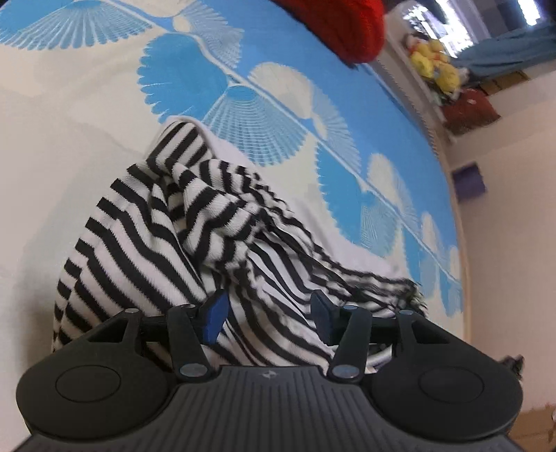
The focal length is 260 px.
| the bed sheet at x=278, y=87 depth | 15 in |
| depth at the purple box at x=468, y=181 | 46 in |
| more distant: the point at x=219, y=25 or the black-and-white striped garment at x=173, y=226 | The point at x=219, y=25 |
